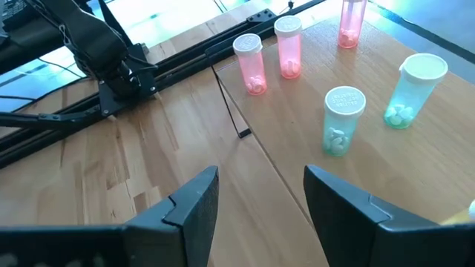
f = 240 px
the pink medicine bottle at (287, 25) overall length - 6 centimetres
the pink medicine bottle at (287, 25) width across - 2 centimetres
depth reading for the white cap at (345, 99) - 17 centimetres
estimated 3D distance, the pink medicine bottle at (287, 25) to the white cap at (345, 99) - 10 centimetres
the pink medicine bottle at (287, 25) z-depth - 23 centimetres
